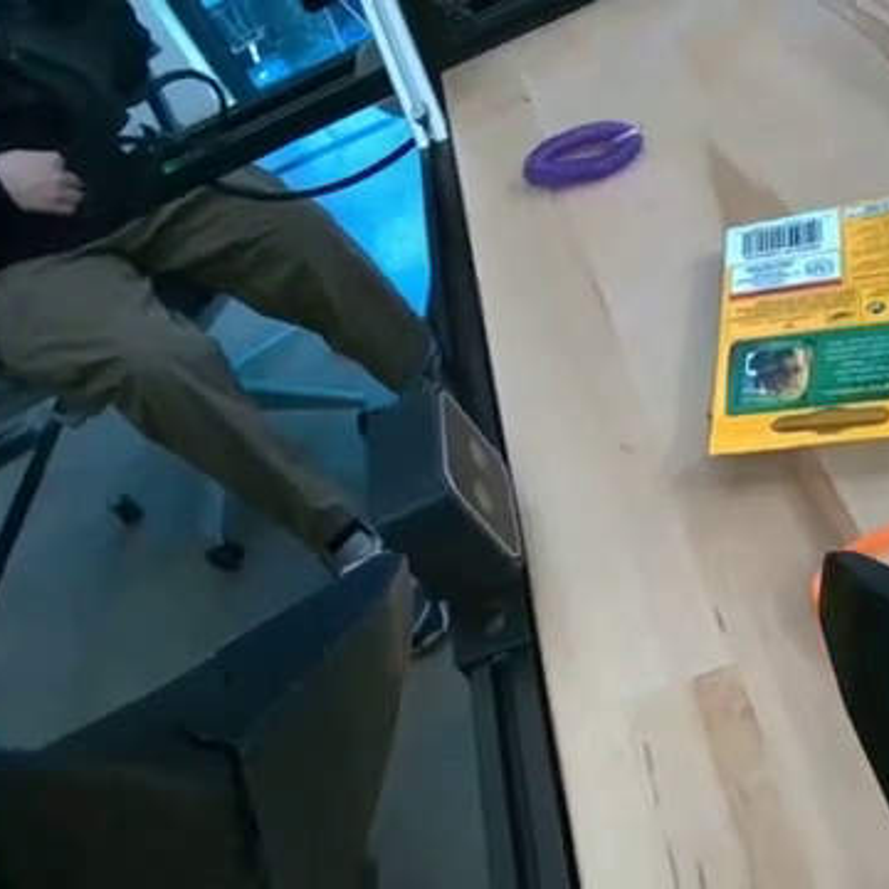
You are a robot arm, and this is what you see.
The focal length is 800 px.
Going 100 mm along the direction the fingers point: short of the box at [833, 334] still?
yes

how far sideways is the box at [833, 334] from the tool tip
right by 7.6 cm

